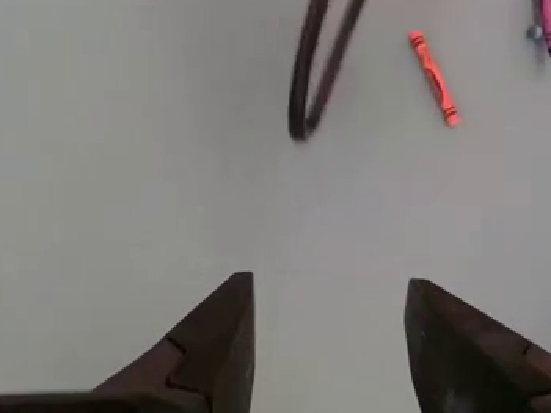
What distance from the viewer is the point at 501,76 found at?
1.291 ft

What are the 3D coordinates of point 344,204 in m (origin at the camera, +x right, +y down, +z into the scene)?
(0.051, -0.001, 0.377)

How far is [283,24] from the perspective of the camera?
40.3 centimetres

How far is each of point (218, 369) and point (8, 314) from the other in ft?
1.169

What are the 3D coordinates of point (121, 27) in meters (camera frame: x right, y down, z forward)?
(-0.122, -0.142, 0.403)

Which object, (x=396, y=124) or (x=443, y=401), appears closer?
(x=443, y=401)

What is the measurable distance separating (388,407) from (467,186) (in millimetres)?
171

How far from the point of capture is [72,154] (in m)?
0.386

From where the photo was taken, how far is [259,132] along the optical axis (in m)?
0.388

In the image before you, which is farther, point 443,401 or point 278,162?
point 278,162

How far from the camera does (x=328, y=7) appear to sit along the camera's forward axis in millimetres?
405

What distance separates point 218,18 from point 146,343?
25.5 cm

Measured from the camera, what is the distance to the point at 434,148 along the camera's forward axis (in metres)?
0.384

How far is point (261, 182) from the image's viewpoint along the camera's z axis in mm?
381

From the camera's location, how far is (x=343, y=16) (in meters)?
0.403

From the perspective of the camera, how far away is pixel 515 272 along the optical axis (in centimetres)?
36.8

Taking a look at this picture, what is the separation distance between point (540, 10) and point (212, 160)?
11.10 inches

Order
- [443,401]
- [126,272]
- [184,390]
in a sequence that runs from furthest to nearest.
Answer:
[126,272], [443,401], [184,390]

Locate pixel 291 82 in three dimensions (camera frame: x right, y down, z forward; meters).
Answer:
(0.012, -0.096, 0.394)

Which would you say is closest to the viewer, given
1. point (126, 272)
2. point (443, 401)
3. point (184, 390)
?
point (184, 390)

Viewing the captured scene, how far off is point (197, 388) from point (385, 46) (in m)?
0.381

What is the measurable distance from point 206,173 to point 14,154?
5.80 inches
